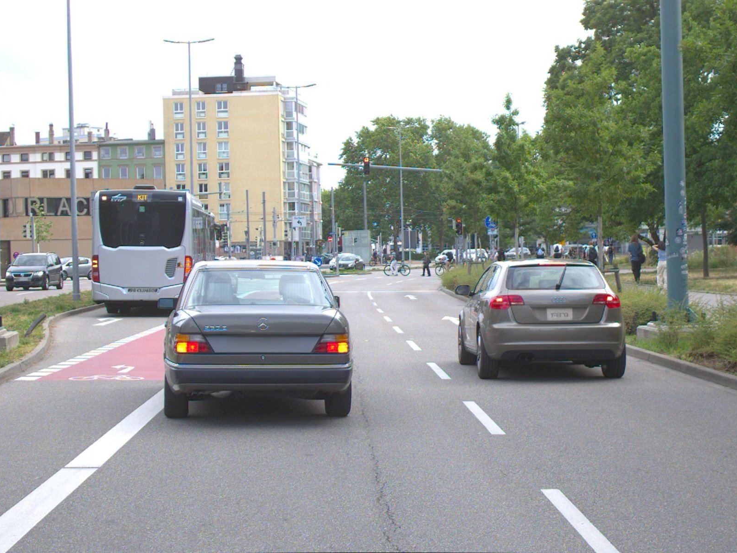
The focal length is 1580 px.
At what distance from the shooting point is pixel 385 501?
9.65 m

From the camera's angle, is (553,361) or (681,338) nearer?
(553,361)

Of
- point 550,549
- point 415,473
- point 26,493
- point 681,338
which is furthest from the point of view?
point 681,338

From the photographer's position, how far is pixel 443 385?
1792 cm

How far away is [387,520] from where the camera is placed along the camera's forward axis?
8962 millimetres

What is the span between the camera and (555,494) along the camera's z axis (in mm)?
9856

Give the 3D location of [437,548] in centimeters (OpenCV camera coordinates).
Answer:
(35, 139, 812)

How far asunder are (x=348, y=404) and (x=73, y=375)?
20.7 feet

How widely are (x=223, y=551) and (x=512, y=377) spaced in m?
10.7

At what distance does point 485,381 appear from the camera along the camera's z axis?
18.5 meters

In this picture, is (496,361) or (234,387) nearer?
(234,387)

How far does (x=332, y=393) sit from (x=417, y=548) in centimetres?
510

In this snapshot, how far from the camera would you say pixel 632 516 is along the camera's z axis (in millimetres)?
9014

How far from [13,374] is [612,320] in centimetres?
695

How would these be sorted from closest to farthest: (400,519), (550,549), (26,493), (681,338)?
(550,549)
(400,519)
(26,493)
(681,338)

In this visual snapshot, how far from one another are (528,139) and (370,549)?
124 ft

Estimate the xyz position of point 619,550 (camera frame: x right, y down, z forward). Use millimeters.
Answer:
(1271, 1379, 8002)

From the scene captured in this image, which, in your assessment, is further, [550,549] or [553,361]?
[553,361]

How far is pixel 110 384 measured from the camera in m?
18.3

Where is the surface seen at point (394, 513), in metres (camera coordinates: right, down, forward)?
(0.15, 1.37, 9.18)

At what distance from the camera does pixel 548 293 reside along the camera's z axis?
59.3ft

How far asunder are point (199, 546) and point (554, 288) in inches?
400

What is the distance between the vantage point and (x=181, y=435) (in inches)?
514
